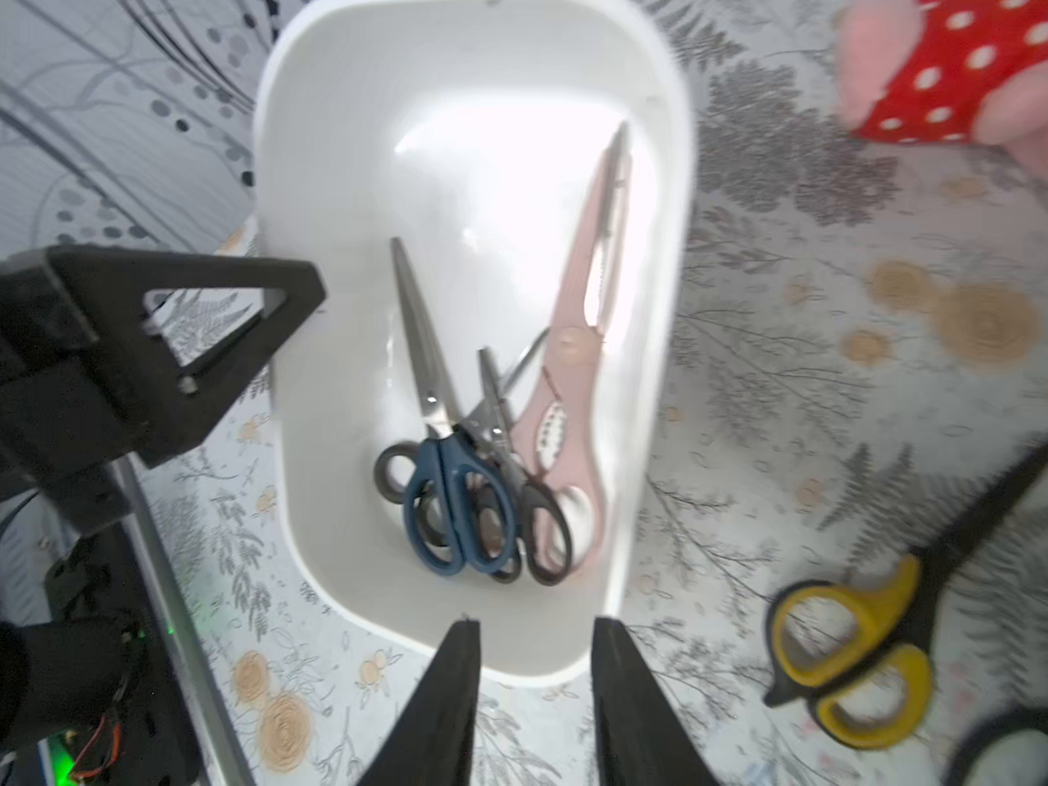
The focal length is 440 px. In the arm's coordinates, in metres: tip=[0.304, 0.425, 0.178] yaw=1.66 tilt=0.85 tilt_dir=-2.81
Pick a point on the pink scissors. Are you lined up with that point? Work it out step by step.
Pink scissors: pixel (573, 350)
Spot straight below the gripper: (612, 598)
Offset right in the image ≈ -0.007 m
Offset up in the image ≈ 0.107 m
Image right, in the arm's axes = (cos(yaw), sin(yaw)) = (cos(1.66), sin(1.66)) = (-0.089, 0.996)
Image up, in the arm's axes = (-sin(yaw), cos(yaw)) = (-0.996, -0.089)
Move = offset right × image right + offset up × image up = -0.007 × (-0.089, 0.996) + 0.107 × (-0.996, -0.089) = (-0.106, -0.016) m
Target = tip + move = (0.304, 0.425) + (-0.106, -0.016) = (0.198, 0.409) m
Distance to move = √((-0.106)² + (-0.016)²) = 0.107 m
Lined up (within 0.02 m)? 0.107 ≥ 0.02, so no
